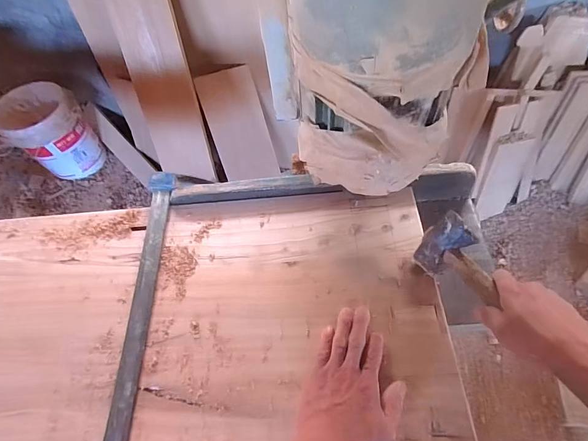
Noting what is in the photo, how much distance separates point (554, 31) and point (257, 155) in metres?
1.080

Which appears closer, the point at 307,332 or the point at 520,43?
the point at 307,332

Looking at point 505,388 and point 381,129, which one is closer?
point 381,129

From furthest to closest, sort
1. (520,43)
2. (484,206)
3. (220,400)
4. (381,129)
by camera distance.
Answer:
(484,206), (520,43), (220,400), (381,129)

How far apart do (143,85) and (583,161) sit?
1637mm

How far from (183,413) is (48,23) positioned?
162.5cm

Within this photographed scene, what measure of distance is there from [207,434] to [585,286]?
1423mm

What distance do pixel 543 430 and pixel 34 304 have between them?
4.728ft

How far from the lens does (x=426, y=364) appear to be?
454 mm

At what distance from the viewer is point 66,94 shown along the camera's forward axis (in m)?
1.564

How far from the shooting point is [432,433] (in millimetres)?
421

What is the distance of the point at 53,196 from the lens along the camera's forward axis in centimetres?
182.0

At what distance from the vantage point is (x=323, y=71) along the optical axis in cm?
28.4

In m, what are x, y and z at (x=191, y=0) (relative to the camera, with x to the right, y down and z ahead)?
(-0.329, -0.707, 1.135)

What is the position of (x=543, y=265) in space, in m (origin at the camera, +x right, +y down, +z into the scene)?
(0.970, 0.172, 1.383)

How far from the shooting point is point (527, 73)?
1.161 meters

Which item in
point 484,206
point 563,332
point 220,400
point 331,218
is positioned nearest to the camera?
point 563,332

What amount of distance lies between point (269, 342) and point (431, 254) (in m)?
0.251

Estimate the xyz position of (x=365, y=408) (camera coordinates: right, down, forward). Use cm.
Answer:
(8.0, 21.0, 40.5)

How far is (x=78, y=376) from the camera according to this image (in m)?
0.495

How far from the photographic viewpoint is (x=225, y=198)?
1.999ft

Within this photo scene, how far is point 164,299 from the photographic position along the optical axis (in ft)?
1.757

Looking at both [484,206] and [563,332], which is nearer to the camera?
[563,332]
